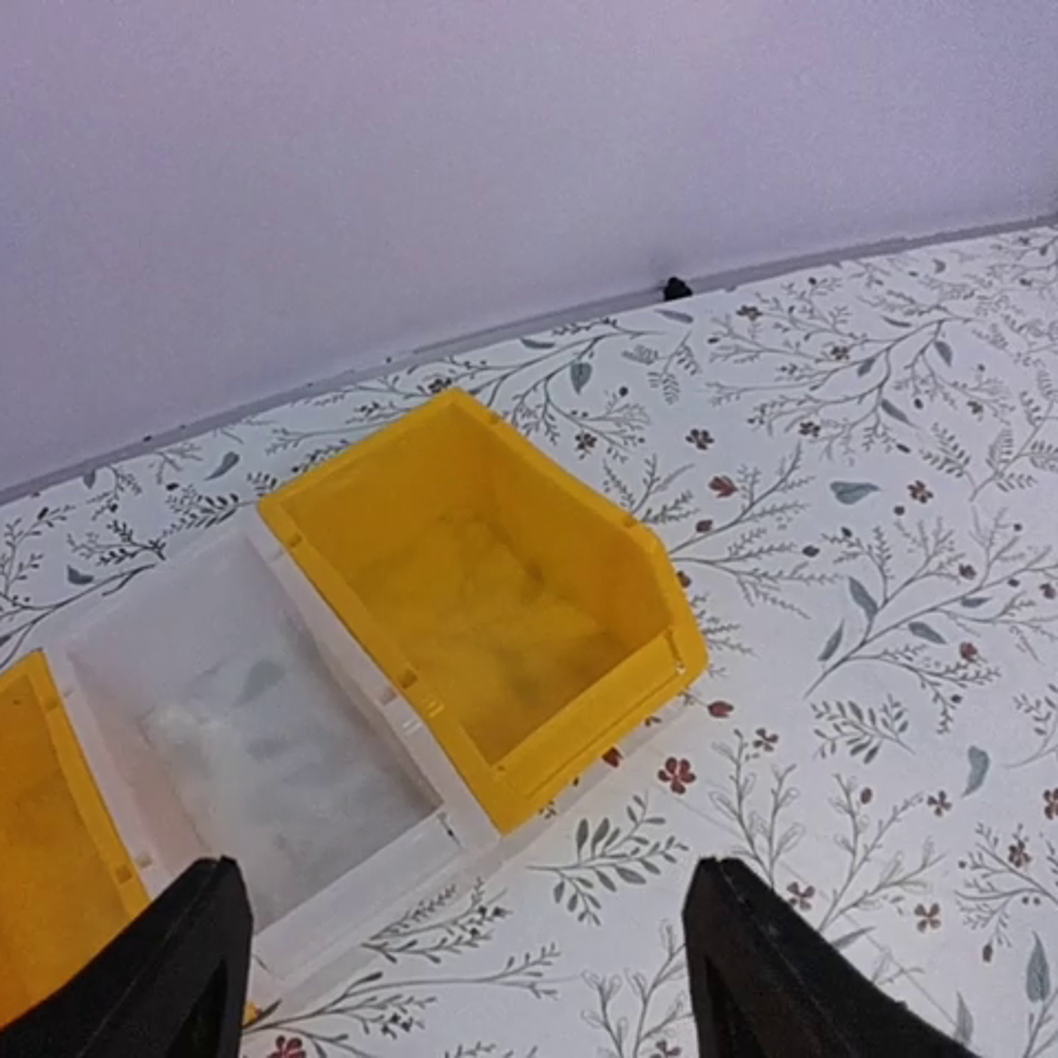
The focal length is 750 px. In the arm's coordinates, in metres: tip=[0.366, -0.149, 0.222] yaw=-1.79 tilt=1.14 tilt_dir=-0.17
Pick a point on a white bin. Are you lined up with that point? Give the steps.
White bin: pixel (243, 737)
Spot straight below the gripper: (516, 995)
Gap right in the picture ≈ -0.130 m
Gap up in the picture ≈ 0.120 m
Picture right, in the arm's axes = (cos(yaw), sin(yaw)) = (cos(-1.79), sin(-1.79)) = (-0.217, -0.976)
Picture up, in the arm's axes = (-sin(yaw), cos(yaw)) = (0.976, -0.217)
Move = gap right × picture right + gap up × picture up = -0.130 × (-0.217, -0.976) + 0.120 × (0.976, -0.217) = (0.145, 0.101) m
New position = tip + move = (0.366, -0.149) + (0.145, 0.101) = (0.511, -0.048) m
Distance to move = √(0.145² + 0.101²) = 0.177 m
Lined up (within 0.02 m)? 0.177 ≥ 0.02, so no
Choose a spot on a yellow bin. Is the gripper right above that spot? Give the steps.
Yellow bin: pixel (527, 616)
Spot straight below the gripper: (516, 995)
Gap right in the picture ≈ 0.011 m
Gap up in the picture ≈ 0.183 m
Picture right, in the arm's axes = (cos(yaw), sin(yaw)) = (cos(-1.79), sin(-1.79)) = (-0.217, -0.976)
Picture up, in the arm's axes = (-sin(yaw), cos(yaw)) = (0.976, -0.217)
Move = gap right × picture right + gap up × picture up = 0.011 × (-0.217, -0.976) + 0.183 × (0.976, -0.217) = (0.176, -0.050) m
New position = tip + move = (0.366, -0.149) + (0.176, -0.050) = (0.542, -0.199) m
Distance to move = √(0.176² + (-0.050)²) = 0.183 m
Lined up (within 0.02 m)? 0.183 ≥ 0.02, so no
